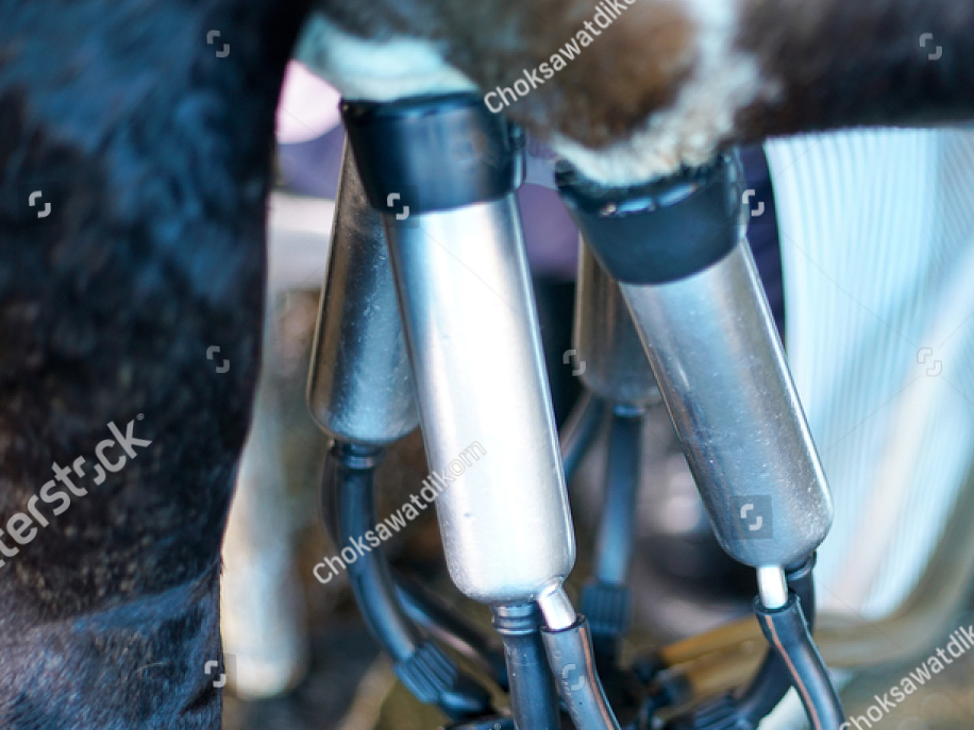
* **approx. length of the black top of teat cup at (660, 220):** 5 centimeters
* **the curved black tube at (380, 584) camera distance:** 78 centimeters
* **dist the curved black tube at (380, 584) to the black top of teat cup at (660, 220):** 22 centimeters
